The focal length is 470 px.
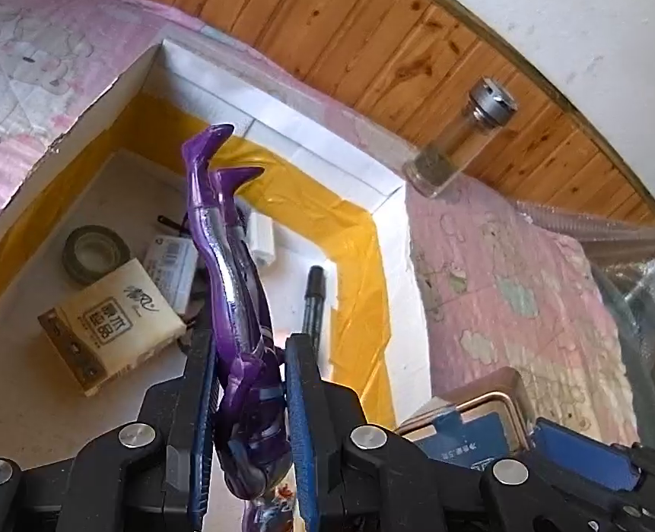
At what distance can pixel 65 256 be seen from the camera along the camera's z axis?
10.92 inches

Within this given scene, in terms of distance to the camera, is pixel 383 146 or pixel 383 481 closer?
pixel 383 481

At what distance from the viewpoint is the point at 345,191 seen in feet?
1.250

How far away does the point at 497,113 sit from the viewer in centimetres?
57.2

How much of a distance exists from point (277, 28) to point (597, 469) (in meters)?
0.633

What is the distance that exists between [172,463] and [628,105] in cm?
93.8

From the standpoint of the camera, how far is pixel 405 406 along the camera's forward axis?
0.255 metres

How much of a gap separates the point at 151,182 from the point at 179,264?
96mm

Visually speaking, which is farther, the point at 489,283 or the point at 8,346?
the point at 489,283

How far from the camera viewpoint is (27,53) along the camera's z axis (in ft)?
1.200

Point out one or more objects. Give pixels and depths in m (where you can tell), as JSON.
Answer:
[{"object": "tape roll", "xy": [94, 249], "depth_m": 0.299}, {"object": "white cardboard box", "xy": [132, 86]}, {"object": "tissue pack", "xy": [109, 329], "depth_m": 0.247}, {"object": "tin", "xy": [475, 428], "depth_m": 0.143}, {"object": "pen", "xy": [315, 299], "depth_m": 0.395}]

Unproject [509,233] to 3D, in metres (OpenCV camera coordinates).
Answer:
(0.321, -0.050, 0.780)

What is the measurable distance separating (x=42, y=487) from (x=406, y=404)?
216mm

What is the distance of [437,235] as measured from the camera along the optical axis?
2.026 ft

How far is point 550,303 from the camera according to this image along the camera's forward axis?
2.381 feet

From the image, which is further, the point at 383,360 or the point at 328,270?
the point at 328,270

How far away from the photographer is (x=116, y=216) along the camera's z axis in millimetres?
331

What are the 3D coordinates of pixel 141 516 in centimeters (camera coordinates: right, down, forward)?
(-2.9, 4.2, 6.5)
